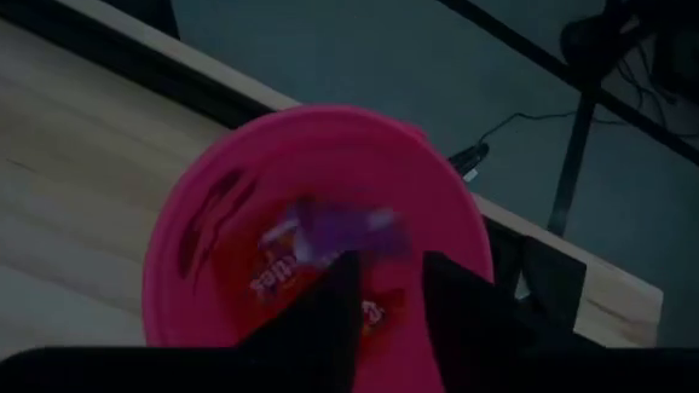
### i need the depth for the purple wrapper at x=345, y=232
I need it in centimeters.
23.6

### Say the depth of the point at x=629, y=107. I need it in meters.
1.605

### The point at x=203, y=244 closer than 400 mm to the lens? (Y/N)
Y

